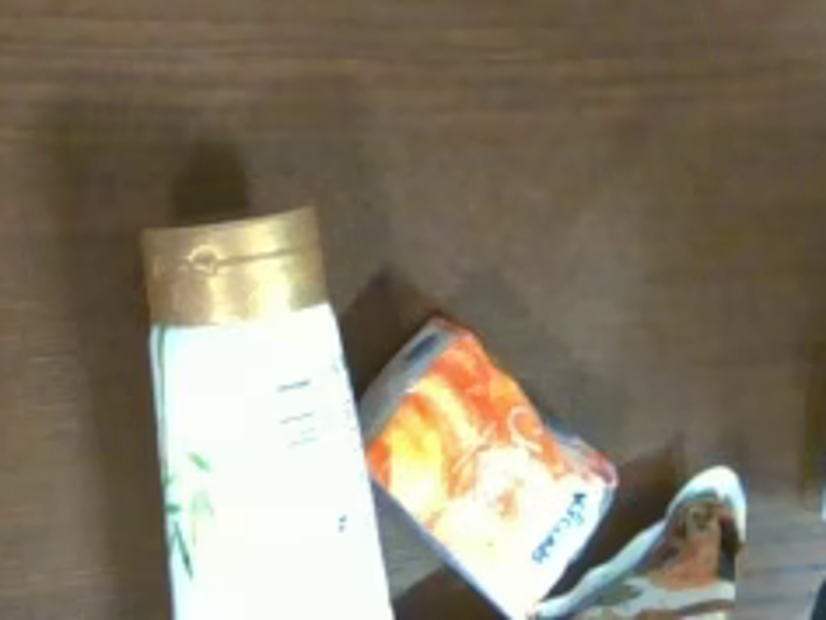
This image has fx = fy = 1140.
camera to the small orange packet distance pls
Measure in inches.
12.8 inches

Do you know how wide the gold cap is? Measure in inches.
1.0 inches

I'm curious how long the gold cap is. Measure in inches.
1.7 inches

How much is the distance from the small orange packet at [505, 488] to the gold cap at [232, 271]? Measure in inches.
4.2 inches

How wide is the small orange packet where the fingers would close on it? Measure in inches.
1.9 inches

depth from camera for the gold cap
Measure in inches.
11.3 inches

